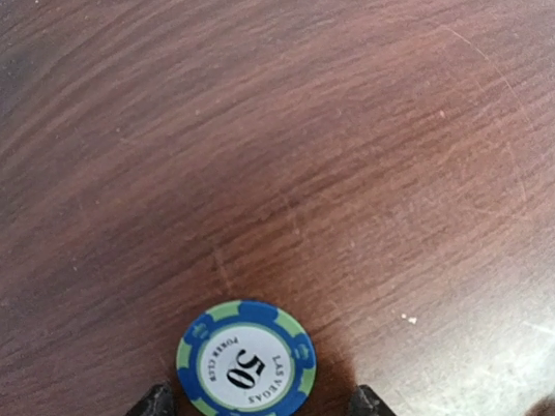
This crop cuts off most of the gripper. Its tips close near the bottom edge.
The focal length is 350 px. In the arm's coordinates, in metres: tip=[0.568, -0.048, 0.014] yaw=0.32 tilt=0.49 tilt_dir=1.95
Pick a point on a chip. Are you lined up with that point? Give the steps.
Chip: pixel (246, 365)
Going straight down, the gripper lands at: (261, 404)
Offset right in the picture ≈ -0.004 m
Offset up in the picture ≈ 0.012 m
Picture right, in the arm's axes = (cos(yaw), sin(yaw)) = (cos(0.32), sin(0.32)) = (0.949, 0.315)
Picture up, in the arm's axes = (-sin(yaw), cos(yaw)) = (-0.315, 0.949)
Move = offset right × picture right + offset up × picture up = -0.004 × (0.949, 0.315) + 0.012 × (-0.315, 0.949) = (-0.008, 0.010) m
Target = tip + move = (0.568, -0.048) + (-0.008, 0.010) = (0.560, -0.038) m
Length of the move = √((-0.008)² + 0.010²) = 0.013 m
Lined up (within 0.02 m)? 0.013 < 0.02, so yes
